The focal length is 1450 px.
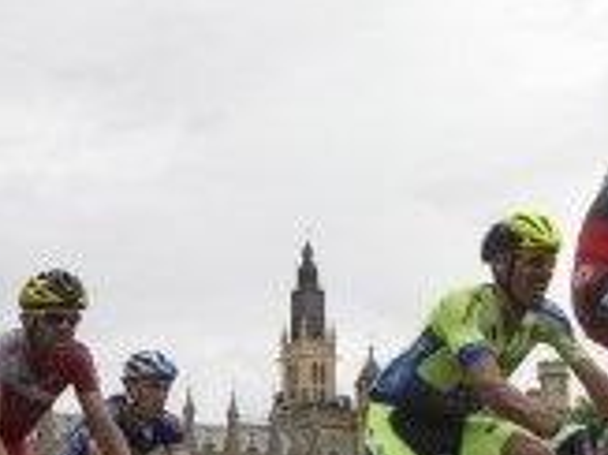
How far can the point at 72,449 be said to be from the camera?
373 inches

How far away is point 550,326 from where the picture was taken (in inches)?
260

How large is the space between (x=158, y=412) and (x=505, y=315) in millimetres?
3575

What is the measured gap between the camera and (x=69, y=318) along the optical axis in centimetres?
761

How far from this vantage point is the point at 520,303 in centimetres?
655

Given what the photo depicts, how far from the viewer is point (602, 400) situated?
6058mm

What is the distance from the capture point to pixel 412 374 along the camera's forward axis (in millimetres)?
6730

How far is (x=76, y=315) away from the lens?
300 inches

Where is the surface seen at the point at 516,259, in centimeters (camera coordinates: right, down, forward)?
(96, 14, 649)

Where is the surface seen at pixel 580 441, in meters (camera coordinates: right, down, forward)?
(1.04, 0.81, 5.39)

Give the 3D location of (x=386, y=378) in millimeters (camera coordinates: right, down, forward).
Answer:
(396, 722, 6905)

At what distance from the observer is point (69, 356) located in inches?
305

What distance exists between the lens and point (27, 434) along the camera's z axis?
8.14 metres
